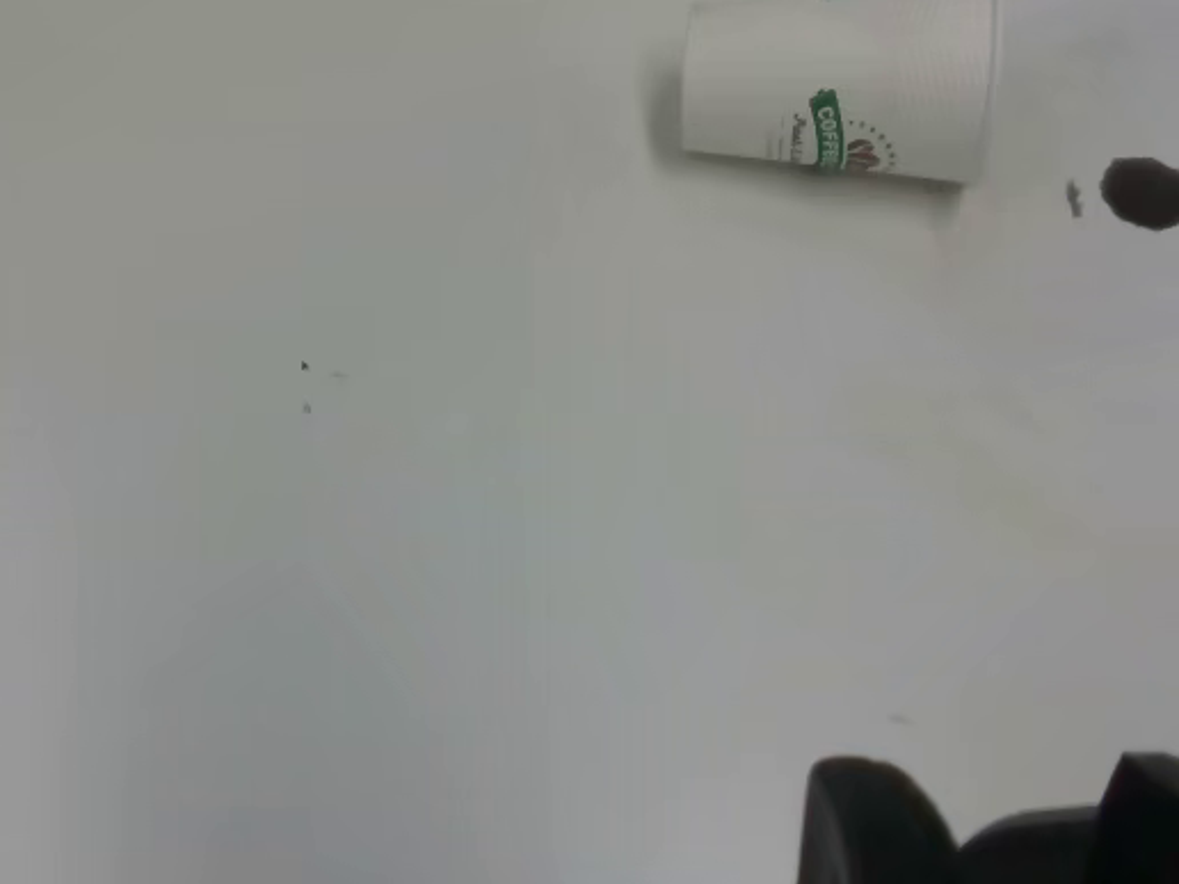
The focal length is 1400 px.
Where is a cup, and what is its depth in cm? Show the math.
Location: (837, 78)
Edges: (679, 81), (995, 81)
Size in pixels = 995 - 679 = 316 px
Actual size ≈ 12.2 cm
Depth = focal length * actual size / size in pixels = 1400 * 12.2 / 316 = 54.1 cm
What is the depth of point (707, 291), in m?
0.58
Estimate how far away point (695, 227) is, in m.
0.60
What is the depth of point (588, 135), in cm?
62.2
